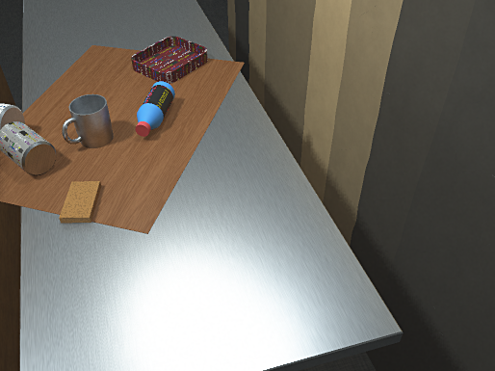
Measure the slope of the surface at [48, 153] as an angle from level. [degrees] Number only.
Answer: 90
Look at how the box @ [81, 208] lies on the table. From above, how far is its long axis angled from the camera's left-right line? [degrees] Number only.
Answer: 89
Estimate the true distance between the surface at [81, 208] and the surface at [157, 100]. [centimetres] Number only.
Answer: 31.3
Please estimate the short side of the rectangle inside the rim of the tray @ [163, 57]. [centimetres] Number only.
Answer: 13.4
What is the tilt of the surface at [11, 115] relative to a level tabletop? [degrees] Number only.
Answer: 89
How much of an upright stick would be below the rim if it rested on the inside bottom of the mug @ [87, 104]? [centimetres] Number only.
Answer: 8.2
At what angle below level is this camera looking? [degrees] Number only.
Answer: 42
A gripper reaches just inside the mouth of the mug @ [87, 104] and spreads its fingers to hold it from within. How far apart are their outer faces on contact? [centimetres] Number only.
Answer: 7.2
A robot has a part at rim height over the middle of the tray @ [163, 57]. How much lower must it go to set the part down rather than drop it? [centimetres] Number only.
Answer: 2.5
